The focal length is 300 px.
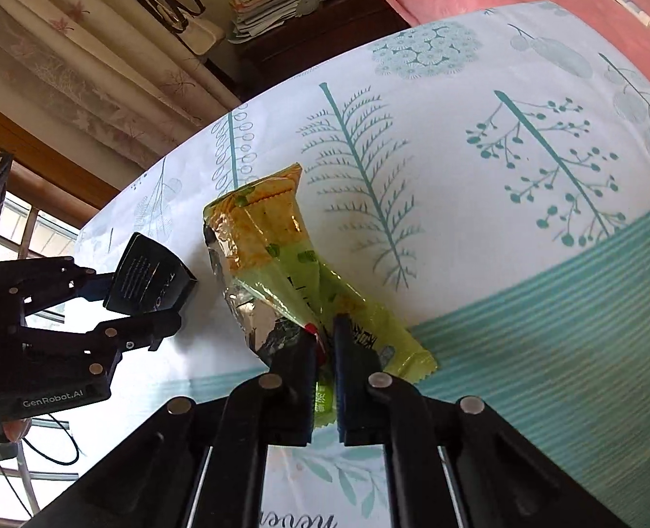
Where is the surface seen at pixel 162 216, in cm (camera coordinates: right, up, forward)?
(-15.0, 4.1, 24.5)

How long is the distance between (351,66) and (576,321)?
235 millimetres

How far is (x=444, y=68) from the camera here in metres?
0.167

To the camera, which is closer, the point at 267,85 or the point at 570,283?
the point at 570,283

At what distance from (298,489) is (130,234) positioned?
27.9 cm

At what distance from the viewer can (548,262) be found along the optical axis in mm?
112

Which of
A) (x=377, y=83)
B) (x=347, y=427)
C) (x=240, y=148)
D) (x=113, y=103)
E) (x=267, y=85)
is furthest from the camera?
(x=267, y=85)

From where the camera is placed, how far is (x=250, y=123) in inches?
9.05

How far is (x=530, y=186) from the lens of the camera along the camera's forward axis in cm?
12.5

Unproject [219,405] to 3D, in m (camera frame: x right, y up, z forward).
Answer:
(-0.030, -0.041, 0.076)

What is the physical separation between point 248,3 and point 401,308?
1.017m

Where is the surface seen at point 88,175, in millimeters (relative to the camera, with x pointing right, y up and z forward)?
(-628, 219, 585)

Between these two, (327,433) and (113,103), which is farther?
(113,103)

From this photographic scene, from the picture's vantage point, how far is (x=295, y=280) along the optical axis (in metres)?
0.124

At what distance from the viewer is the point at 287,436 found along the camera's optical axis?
69mm

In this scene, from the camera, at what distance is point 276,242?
127 mm

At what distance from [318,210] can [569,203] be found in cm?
14.2

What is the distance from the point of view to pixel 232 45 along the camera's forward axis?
2.371 ft

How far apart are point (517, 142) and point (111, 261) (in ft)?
1.240

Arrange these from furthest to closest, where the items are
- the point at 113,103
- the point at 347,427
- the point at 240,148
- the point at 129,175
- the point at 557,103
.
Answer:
the point at 129,175 > the point at 113,103 > the point at 240,148 > the point at 557,103 > the point at 347,427

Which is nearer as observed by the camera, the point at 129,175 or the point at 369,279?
the point at 369,279

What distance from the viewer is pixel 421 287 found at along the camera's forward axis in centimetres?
13.6

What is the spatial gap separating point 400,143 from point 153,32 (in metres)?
0.862
